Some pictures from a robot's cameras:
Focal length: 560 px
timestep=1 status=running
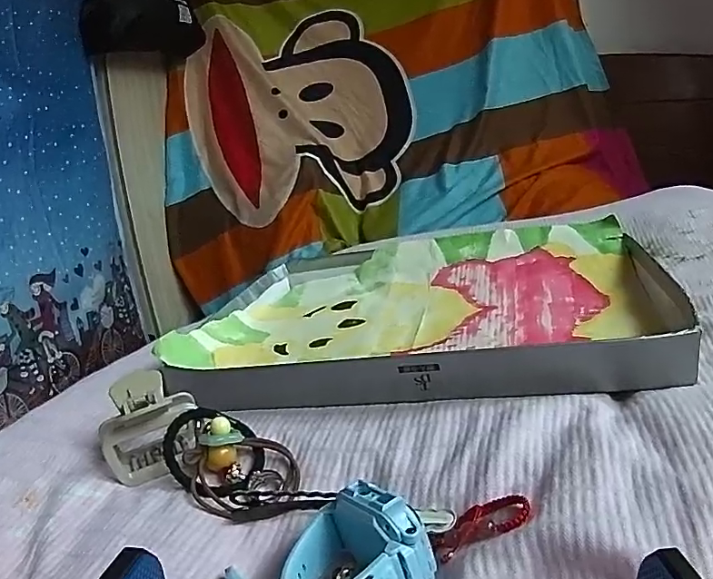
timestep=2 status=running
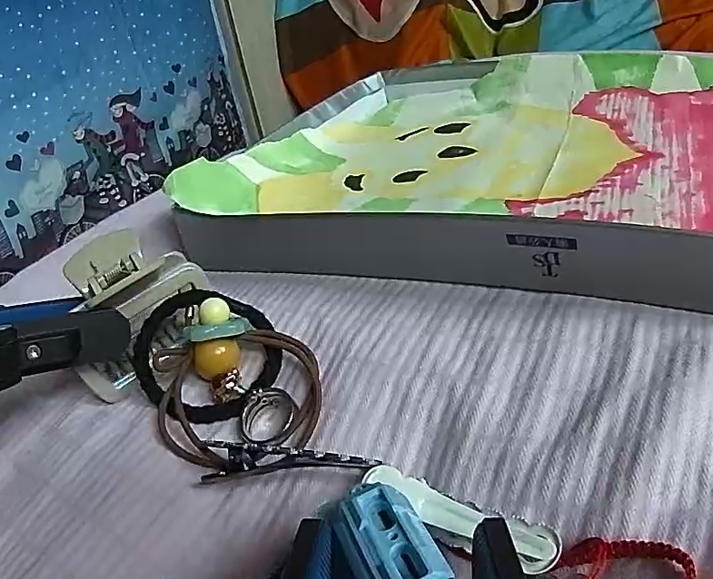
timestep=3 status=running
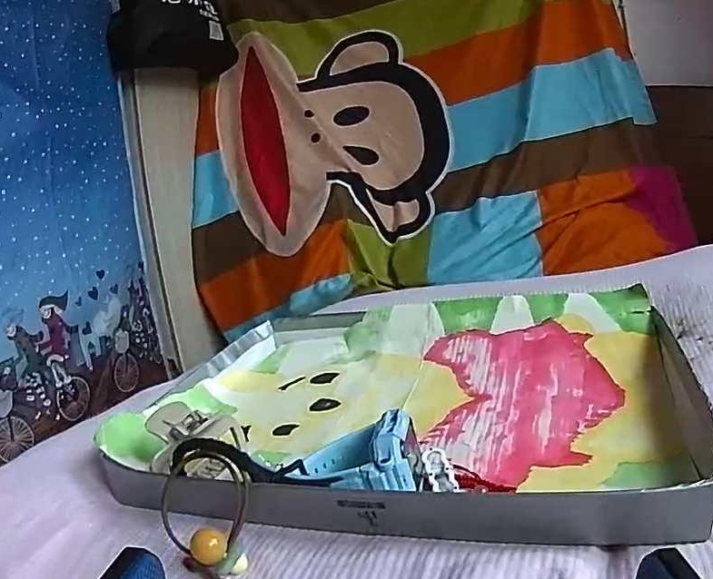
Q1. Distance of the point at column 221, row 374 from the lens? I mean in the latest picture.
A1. 45.7 centimetres.

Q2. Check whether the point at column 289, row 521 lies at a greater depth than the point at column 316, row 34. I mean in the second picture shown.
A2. nope

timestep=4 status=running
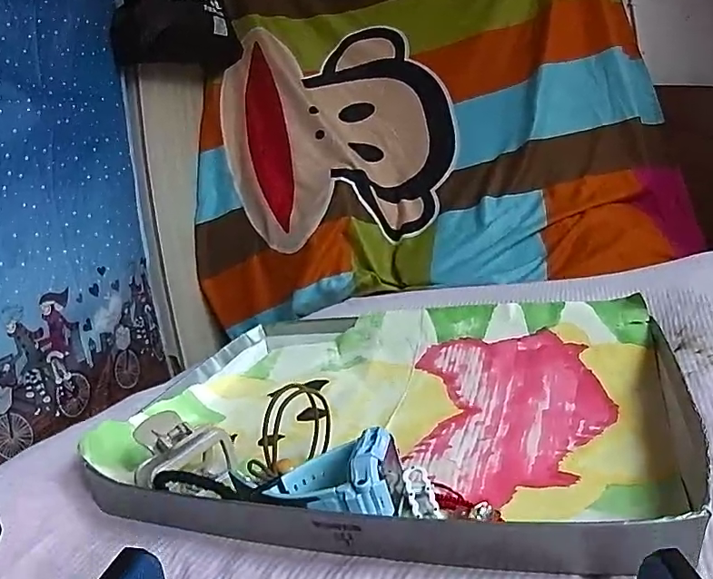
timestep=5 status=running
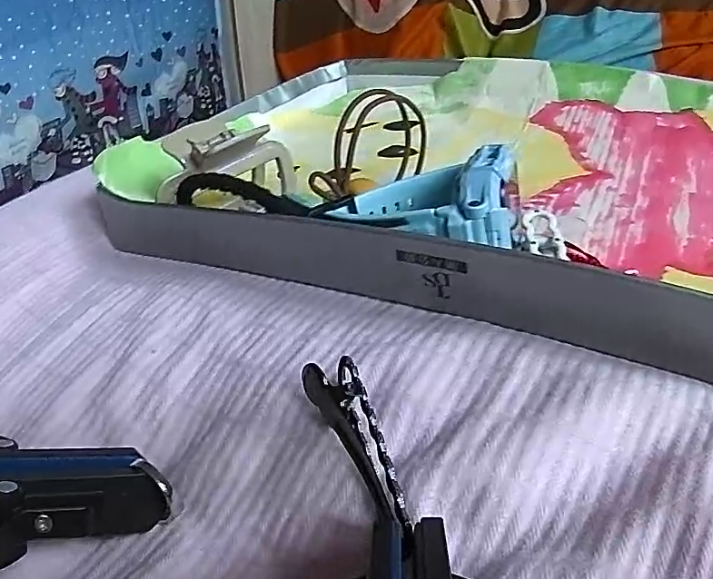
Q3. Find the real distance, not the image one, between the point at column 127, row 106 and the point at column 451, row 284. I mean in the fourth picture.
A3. Estimated: 94.6 centimetres.

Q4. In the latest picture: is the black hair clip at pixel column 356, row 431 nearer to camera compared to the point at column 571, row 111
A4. yep

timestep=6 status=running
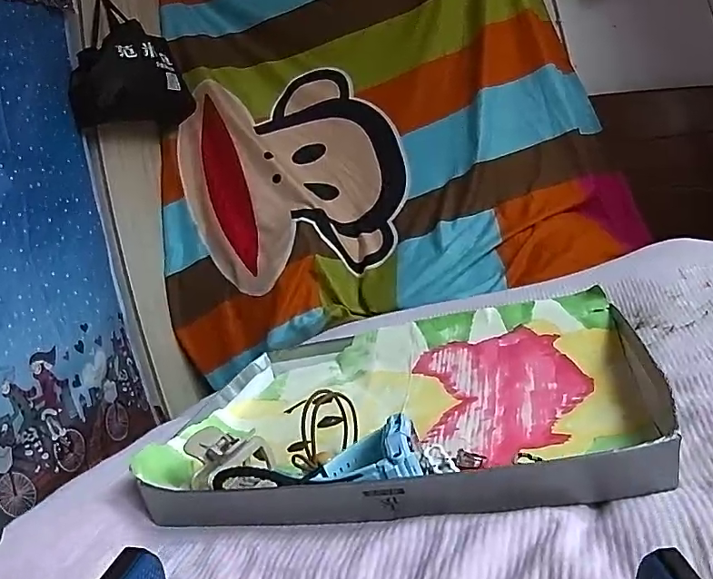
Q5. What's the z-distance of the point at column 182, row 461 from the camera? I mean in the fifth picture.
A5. Roughly 15.1 centimetres from the viewpoint.

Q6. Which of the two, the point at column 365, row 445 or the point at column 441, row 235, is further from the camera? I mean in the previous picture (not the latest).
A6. That would be the point at column 441, row 235.

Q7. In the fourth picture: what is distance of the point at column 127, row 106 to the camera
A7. Its depth is about 132.4 centimetres.

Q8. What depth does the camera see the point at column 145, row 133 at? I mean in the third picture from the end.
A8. Its depth is about 139.0 centimetres.

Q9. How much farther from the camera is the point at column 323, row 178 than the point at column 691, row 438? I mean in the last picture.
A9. Roughly 136.6 centimetres.

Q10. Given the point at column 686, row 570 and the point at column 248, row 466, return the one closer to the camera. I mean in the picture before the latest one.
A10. Should be the point at column 686, row 570.

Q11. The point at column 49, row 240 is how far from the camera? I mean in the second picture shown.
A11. Roughly 85.9 centimetres.

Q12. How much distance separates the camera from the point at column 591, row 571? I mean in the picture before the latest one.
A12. Its depth is about 9.6 centimetres.

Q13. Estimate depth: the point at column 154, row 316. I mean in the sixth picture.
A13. Close to 152.1 centimetres.

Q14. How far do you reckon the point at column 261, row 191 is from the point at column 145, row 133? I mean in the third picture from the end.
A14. That's roughly 36.0 centimetres.

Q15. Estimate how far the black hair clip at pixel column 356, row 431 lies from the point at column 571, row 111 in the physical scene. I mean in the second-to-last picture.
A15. That's roughly 28.0 centimetres.

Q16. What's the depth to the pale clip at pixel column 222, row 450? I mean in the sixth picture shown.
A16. I'd say 35.0 centimetres.

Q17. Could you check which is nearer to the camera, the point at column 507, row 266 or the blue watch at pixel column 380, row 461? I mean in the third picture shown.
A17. The nearer one is the blue watch at pixel column 380, row 461.

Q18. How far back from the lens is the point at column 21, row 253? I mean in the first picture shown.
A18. That's 98.9 centimetres.

